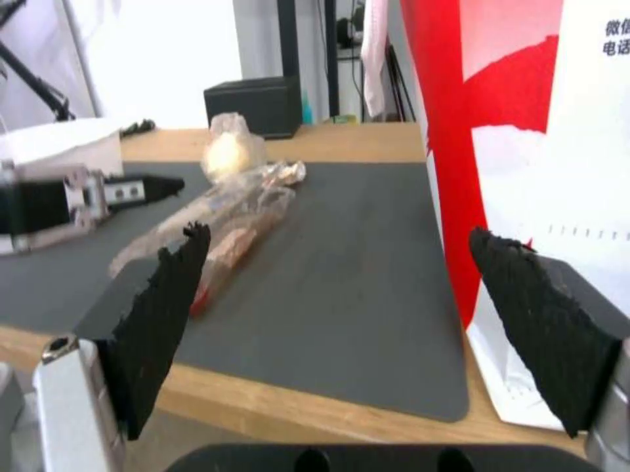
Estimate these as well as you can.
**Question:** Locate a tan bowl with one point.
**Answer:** I can't answer that: there isn't a tan bowl in the photo.

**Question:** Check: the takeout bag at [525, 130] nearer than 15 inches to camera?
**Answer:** Yes

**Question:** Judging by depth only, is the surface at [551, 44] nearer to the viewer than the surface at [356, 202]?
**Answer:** Yes

